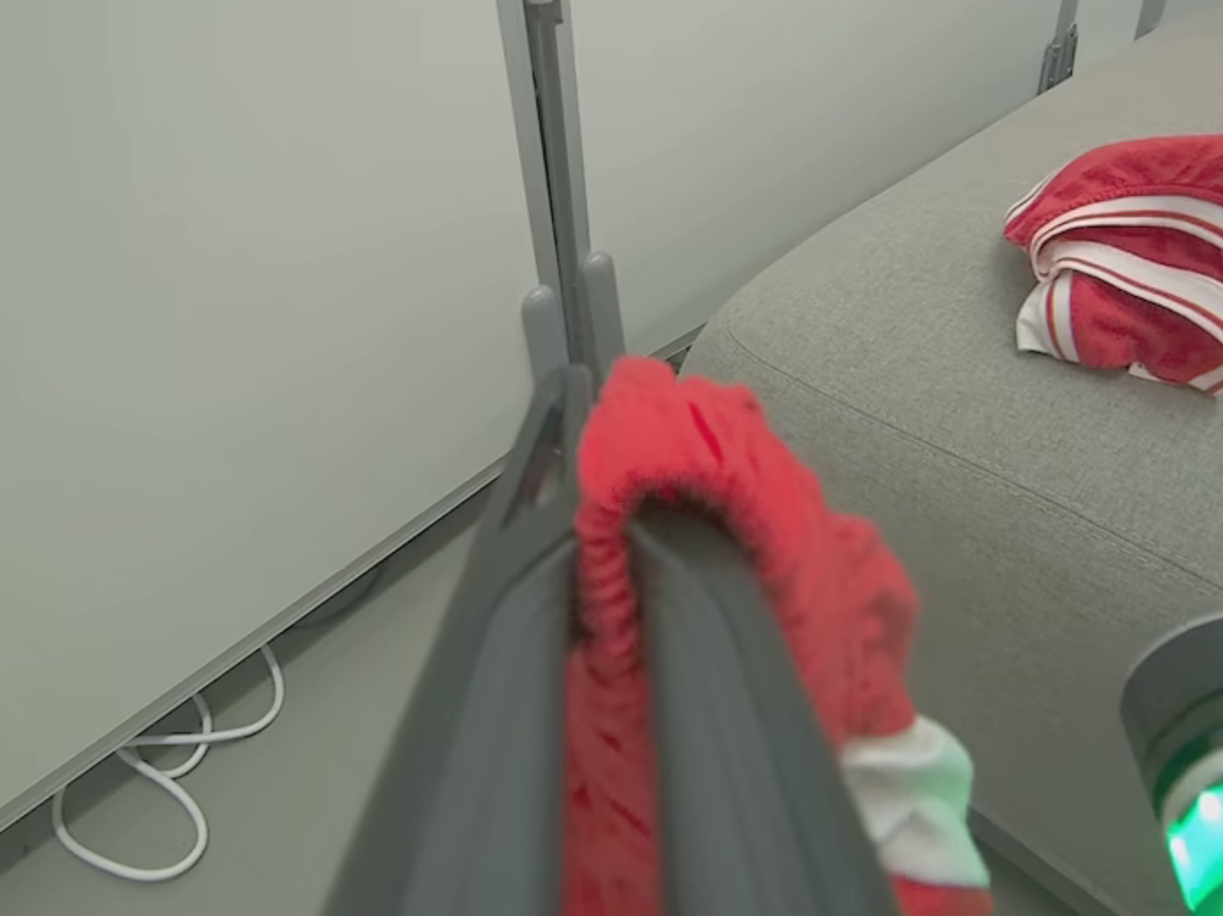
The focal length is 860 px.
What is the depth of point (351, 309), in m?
0.66
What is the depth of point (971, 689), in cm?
45.3
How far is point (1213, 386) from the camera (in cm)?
41.0
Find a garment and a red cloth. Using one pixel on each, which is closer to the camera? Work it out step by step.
Garment: pixel (1181, 233), depth: about 41.2 cm
Red cloth: pixel (675, 449), depth: about 8.2 cm
Depths: 8.2 < 41.2
Closer: red cloth
